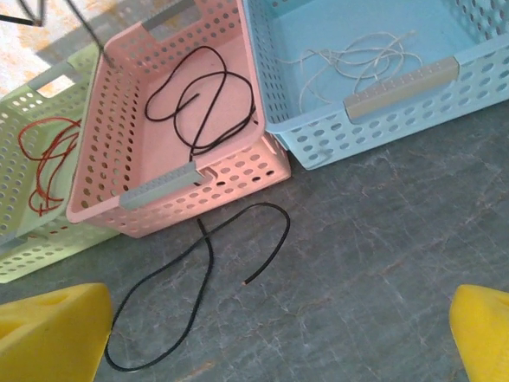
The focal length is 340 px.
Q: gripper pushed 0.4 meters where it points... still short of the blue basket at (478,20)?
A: no
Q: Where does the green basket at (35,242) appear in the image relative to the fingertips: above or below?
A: In the image, the green basket at (35,242) is above the fingertips.
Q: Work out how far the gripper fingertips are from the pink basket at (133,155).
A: The pink basket at (133,155) is 38.5 centimeters away.
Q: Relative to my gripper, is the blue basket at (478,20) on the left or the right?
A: Easy: right.
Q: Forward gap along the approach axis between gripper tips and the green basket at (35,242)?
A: I'd say 21.0 centimeters.
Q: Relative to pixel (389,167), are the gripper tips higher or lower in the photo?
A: The gripper tips are lower in the photo.
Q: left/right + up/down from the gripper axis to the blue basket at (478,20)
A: To center the blue basket at (478,20) on the tool axis, the gripper moves 17.9 centimeters to the right and 6.5 centimeters up.
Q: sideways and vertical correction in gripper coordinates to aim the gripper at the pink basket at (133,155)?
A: The sideways and vertical offset from the gripper's axis to the pink basket at (133,155) is 18.6 centimeters to the left and 9.3 centimeters down.
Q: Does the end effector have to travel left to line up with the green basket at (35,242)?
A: yes
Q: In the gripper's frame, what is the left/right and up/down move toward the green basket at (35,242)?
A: The gripper should go 25.2 centimeters to the left and 14.1 centimeters down.
